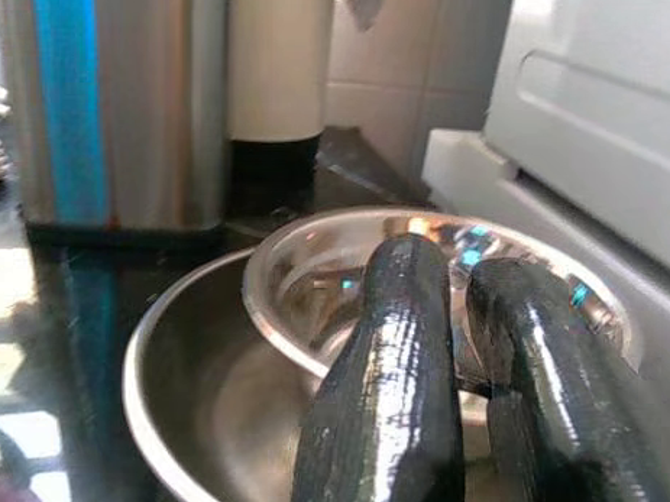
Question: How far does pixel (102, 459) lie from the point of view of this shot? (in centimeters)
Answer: about 19.7 centimeters

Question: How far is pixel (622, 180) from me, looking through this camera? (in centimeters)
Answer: about 31.7 centimeters

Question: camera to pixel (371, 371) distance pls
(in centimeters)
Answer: about 6.2 centimeters

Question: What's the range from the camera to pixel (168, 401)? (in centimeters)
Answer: about 19.0 centimeters

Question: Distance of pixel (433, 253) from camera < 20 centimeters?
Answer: yep

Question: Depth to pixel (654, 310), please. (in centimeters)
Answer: about 29.0 centimeters

